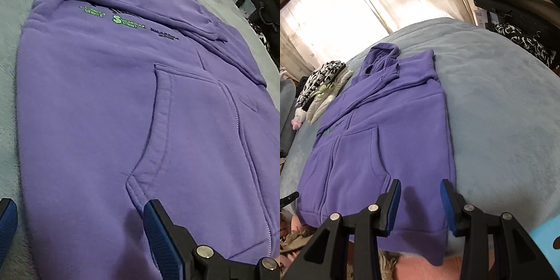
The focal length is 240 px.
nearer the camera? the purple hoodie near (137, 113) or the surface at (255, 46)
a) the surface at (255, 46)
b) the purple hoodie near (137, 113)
b
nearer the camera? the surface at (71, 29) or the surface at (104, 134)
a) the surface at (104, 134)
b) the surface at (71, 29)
a
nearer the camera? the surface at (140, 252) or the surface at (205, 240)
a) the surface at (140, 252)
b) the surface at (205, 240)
a
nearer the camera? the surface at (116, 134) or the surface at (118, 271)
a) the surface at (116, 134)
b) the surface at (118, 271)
b
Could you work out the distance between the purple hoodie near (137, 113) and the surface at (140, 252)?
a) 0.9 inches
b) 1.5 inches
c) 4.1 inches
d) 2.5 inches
c
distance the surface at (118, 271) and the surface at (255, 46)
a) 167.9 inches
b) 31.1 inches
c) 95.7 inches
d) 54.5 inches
b
